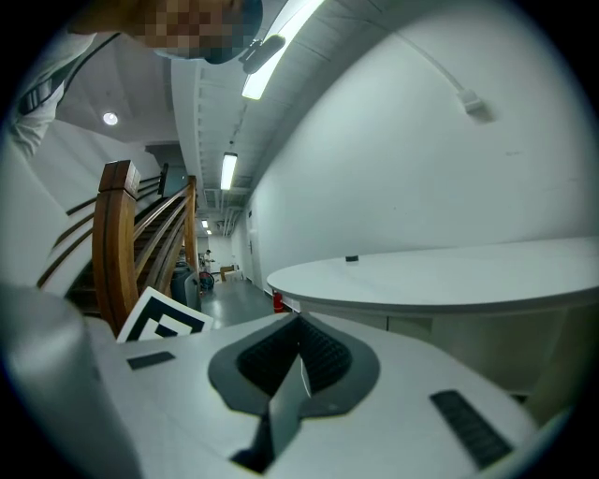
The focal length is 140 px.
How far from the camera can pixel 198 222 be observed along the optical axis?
371.9 centimetres

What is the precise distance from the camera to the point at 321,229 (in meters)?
1.134

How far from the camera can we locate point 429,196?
48.3 centimetres

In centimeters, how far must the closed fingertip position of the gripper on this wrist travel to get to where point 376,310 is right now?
11.5

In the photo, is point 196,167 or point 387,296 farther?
point 196,167

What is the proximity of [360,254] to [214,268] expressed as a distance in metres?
4.677

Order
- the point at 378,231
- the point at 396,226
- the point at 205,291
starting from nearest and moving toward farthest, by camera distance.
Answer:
the point at 396,226 < the point at 378,231 < the point at 205,291

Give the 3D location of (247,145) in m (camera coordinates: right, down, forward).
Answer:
(-0.893, -1.606, 1.963)

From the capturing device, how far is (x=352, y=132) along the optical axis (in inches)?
30.45

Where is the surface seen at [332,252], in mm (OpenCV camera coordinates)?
(229, 66, 1043)

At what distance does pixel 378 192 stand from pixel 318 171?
1.927ft

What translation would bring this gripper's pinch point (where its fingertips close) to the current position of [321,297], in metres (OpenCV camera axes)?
(0.035, 0.025, 0.090)

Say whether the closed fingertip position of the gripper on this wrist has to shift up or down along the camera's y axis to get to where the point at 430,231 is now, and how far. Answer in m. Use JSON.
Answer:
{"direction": "up", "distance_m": 0.105}

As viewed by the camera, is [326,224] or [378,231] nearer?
[378,231]

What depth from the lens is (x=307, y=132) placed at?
3.848ft

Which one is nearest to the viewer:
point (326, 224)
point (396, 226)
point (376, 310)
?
point (376, 310)

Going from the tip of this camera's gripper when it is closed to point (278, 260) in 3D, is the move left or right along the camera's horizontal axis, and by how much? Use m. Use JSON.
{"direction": "left", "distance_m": 0.319}

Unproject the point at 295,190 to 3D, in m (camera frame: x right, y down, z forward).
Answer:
(-0.072, -0.558, 1.432)

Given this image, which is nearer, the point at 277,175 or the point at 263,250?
the point at 277,175

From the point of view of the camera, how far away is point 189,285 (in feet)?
4.951

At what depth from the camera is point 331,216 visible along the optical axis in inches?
40.30

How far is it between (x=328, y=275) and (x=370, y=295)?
0.161 meters

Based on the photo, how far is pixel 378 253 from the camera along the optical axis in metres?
0.729

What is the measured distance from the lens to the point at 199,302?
174.6 cm

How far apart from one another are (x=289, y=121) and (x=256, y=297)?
109.86 inches

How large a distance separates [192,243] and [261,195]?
1.460 metres

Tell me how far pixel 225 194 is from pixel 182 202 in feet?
5.513
